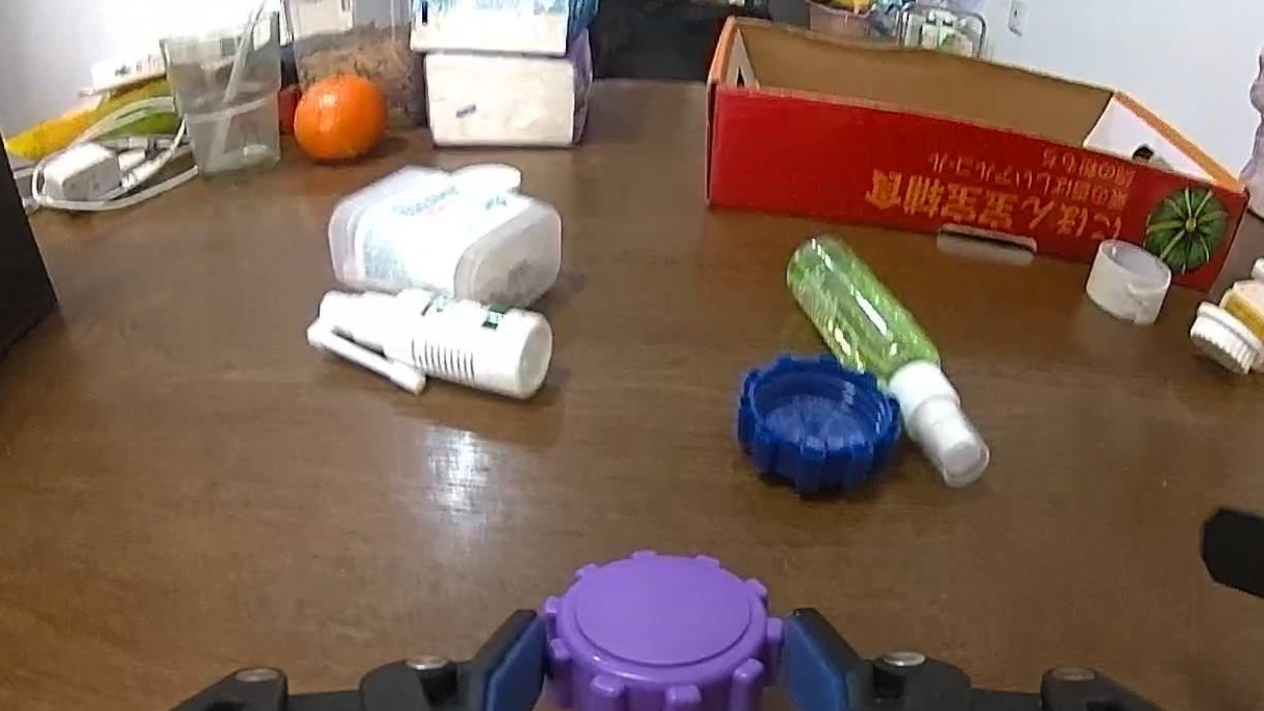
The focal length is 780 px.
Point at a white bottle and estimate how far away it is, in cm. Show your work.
Pixel: (444, 346)
Opposite edges: (424, 375), (444, 294)
Apparent size = √((444 - 424)² + (375 - 294)²) = 83 px
Real size ≈ 3.0 cm
Depth = focal length · real size / apparent size = 780 · 3.0 / 83 = 28.2 cm
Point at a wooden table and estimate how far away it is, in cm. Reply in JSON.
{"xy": [256, 534], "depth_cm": 22.0}
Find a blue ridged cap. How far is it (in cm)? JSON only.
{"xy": [819, 419], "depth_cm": 25.9}
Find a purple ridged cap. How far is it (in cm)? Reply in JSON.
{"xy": [663, 648], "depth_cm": 14.4}
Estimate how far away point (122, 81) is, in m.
0.469
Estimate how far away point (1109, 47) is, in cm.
121.7
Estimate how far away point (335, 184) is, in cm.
43.3
